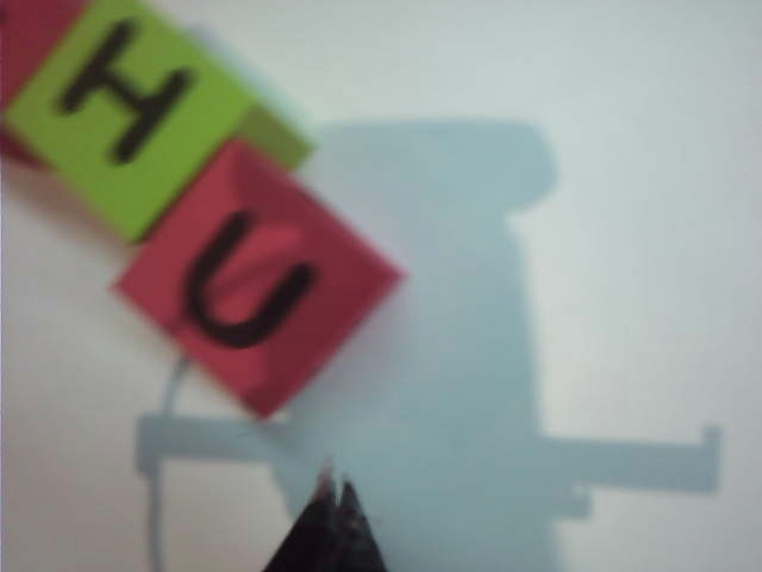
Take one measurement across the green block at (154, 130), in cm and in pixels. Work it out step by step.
Physical size ≈ 4.7 cm
Edge pixels: (90, 207), (213, 61)
Size in the image = √((213 − 90)² + (207 − 61)²) = 191 px
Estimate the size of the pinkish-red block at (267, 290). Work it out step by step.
Physical size ≈ 5.2 cm
Edge pixels: (174, 208), (336, 350)
Size in the image = √((336 − 174)² + (350 − 208)²) = 215 px
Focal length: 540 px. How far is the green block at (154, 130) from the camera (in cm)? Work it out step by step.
Distance from the camera = focal length × physical size / size in the image = 540 × 4.7 / 191 = 13.3 cm
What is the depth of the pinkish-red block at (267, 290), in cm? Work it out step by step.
Distance from the camera = focal length × physical size / size in the image = 540 × 5.2 / 215 = 13.1 cm
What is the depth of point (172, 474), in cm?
18.3
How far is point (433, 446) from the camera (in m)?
0.171
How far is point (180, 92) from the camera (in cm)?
13.2
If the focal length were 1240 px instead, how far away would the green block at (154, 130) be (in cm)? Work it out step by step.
Distance from the camera = focal length × physical size / size in the image = 1240 × 4.7 / 191 = 30.5 cm
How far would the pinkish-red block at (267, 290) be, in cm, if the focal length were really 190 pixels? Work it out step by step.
Distance from the camera = focal length × physical size / size in the image = 190 × 5.2 / 215 = 4.6 cm
